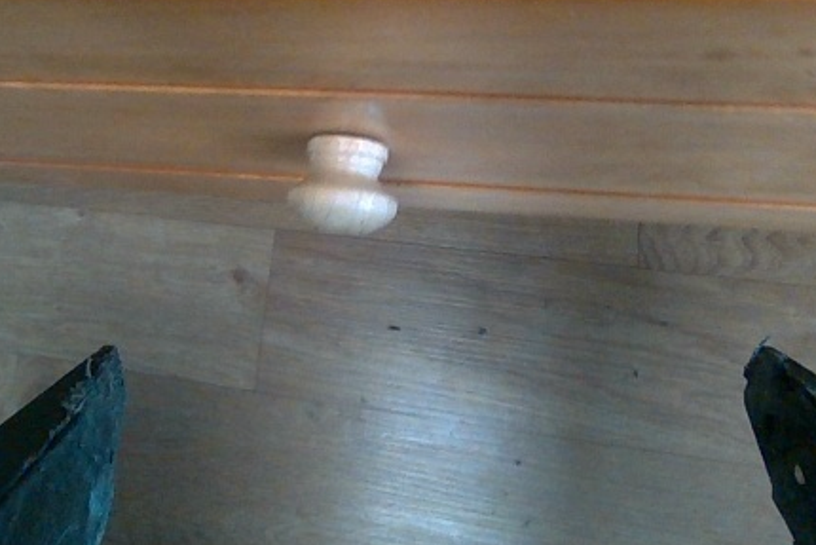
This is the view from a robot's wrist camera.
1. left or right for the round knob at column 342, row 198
Left, no doubt.
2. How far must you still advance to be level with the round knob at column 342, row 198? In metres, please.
0.066 m in the pointing direction.
